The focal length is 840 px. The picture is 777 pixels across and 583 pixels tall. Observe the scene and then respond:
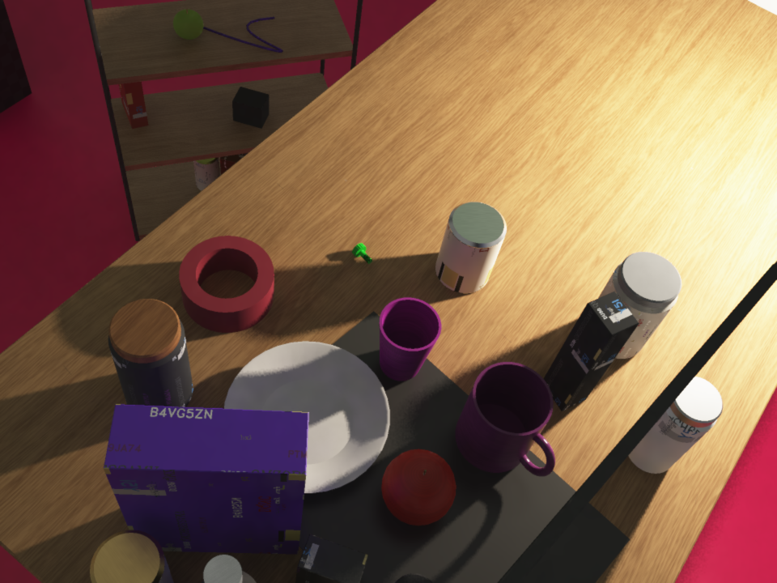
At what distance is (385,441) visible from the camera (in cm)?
99.4

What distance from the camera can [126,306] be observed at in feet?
2.894

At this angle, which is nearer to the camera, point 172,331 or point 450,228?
point 172,331

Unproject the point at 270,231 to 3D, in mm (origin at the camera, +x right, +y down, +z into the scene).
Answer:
(-160, -82, 1147)

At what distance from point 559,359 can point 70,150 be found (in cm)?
179.1

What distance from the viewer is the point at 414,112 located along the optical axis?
1307mm

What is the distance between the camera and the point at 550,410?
0.923 m

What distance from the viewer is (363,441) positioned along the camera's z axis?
97.8 centimetres

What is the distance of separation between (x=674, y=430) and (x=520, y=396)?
17.6cm

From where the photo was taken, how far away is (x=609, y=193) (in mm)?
1260

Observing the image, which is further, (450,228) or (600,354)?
(450,228)

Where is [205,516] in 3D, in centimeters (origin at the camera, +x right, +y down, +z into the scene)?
(-17.5, 21.4, 80.3)

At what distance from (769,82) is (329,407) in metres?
0.987

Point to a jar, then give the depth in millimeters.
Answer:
[679, 427], 913 millimeters

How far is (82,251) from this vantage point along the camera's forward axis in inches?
85.19

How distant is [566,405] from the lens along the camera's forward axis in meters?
1.031

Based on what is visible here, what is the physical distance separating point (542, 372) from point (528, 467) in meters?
0.150

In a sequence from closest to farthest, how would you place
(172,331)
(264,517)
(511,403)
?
(264,517) → (172,331) → (511,403)
